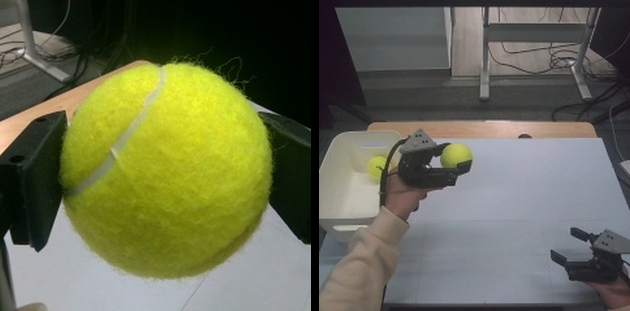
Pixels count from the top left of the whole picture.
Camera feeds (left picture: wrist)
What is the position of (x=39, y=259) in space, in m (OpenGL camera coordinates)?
(-0.121, -0.109, -0.287)

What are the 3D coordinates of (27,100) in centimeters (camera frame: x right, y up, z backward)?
(-74.7, 32.2, -160.6)

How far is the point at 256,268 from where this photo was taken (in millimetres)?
316

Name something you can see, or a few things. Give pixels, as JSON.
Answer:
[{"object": "tennis ball", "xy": [166, 169]}]

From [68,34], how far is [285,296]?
2.051 m

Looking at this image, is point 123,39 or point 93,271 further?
point 123,39

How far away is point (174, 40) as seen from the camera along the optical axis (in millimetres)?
1461

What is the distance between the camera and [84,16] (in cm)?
175.3

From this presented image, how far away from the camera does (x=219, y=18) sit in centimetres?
121.9

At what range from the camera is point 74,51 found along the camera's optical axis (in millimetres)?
2103

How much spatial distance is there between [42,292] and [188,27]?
1.353m

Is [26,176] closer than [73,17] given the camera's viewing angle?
Yes

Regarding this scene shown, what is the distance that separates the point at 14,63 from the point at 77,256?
6.412 feet

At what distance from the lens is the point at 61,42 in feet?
7.166

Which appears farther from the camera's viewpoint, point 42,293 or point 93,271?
point 93,271

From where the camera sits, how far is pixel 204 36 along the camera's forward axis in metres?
1.320

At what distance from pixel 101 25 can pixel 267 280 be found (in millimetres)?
1765

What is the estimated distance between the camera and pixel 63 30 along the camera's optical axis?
192.9 centimetres
